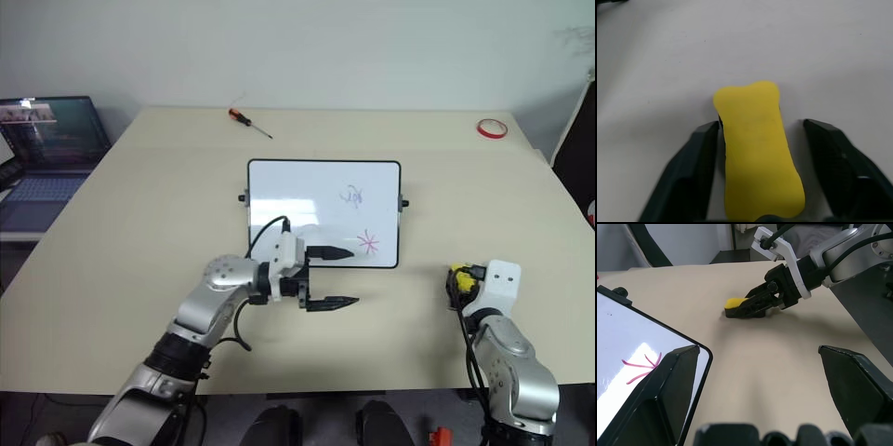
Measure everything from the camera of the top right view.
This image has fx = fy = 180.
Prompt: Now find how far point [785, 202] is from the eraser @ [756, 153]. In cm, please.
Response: 2.4

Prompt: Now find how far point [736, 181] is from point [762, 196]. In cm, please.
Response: 1.3

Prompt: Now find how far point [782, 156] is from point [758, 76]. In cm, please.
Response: 7.1

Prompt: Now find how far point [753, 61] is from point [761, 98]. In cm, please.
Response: 5.7

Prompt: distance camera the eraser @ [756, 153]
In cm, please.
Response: 8.6

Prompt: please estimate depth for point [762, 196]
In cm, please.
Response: 7.6

